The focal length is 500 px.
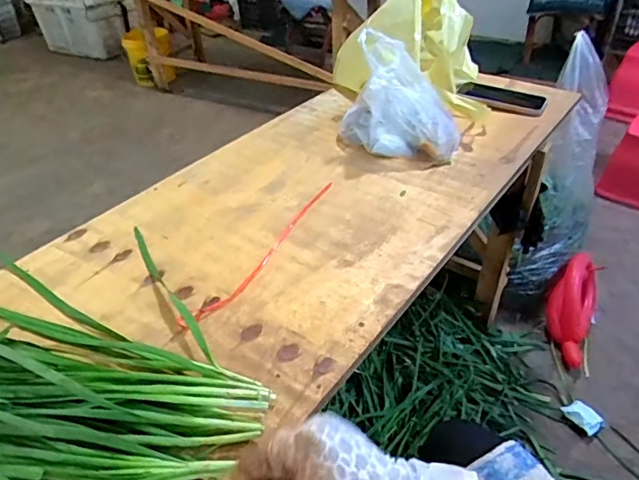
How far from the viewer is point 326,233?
0.681m

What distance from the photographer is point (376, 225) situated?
68.6cm

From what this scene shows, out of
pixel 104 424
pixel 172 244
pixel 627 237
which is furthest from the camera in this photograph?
pixel 627 237

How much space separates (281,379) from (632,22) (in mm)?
2510

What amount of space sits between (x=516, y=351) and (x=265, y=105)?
2.018 metres

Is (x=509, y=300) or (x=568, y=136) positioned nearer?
(x=568, y=136)

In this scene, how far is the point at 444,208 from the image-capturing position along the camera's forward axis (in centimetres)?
70.6

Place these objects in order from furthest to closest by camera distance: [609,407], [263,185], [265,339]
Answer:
[609,407], [263,185], [265,339]

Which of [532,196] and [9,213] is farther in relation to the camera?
[9,213]

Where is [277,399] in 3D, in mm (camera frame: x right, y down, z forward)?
(-39, 150, 475)

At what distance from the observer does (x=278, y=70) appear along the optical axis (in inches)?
92.96

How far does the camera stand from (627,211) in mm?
1727

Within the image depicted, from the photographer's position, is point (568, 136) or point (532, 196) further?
point (568, 136)

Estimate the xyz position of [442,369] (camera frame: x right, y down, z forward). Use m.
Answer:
(0.277, 0.290, 1.134)

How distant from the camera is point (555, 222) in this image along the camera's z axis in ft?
4.127

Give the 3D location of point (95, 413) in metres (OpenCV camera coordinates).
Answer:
(-0.192, 0.149, 0.433)

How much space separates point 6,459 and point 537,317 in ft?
4.216

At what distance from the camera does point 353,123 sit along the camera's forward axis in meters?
0.879

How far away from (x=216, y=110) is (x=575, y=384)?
72.35 inches

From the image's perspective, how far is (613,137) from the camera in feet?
7.094

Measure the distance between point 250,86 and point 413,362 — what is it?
2068 millimetres

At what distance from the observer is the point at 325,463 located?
322mm

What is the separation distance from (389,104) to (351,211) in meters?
0.202
